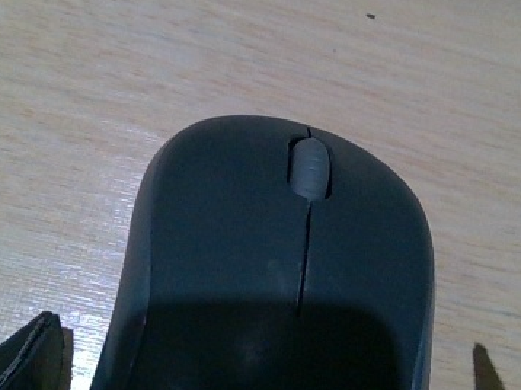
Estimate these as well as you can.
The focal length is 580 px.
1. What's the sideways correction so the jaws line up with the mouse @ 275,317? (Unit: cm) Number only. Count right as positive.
-0.3
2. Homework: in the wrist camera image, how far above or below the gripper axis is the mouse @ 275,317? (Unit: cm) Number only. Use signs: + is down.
-1.1
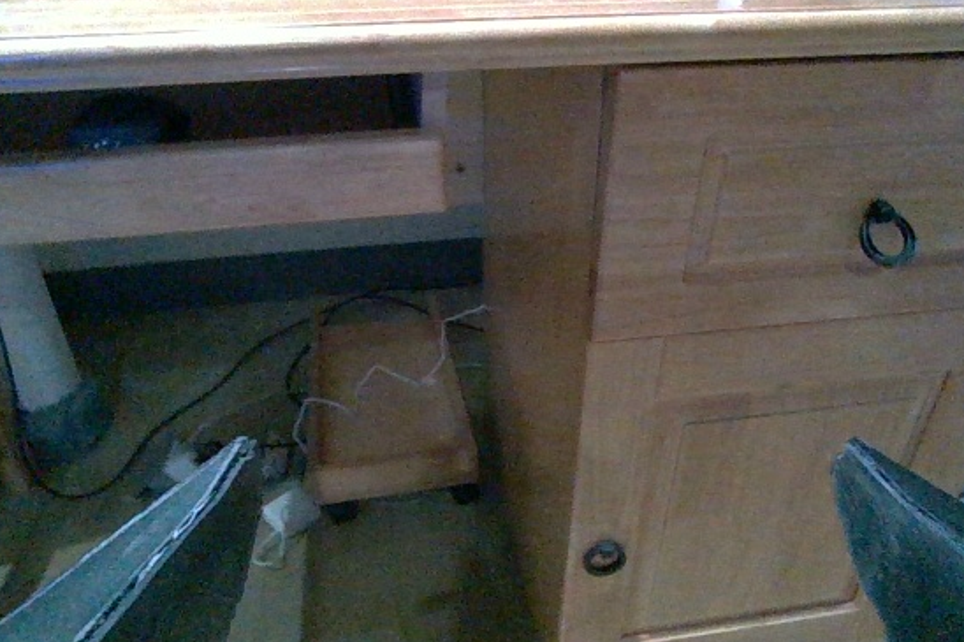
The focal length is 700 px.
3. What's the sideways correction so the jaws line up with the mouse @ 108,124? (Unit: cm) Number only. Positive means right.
-21.9
